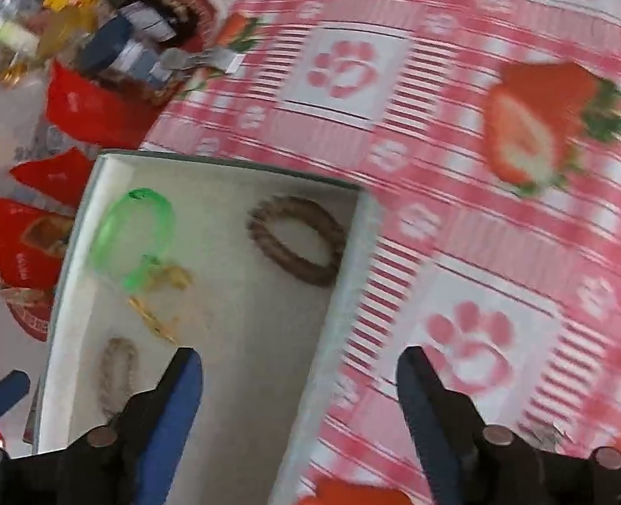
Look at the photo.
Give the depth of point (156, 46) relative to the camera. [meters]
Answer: about 0.542 meters
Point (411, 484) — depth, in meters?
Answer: about 0.176 meters
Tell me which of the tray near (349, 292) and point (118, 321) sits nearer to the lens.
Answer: the tray near (349, 292)
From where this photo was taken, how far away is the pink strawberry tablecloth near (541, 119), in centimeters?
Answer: about 18.0 centimeters
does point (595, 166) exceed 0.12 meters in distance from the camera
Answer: yes
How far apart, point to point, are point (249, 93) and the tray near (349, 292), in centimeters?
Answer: about 16.5 centimeters
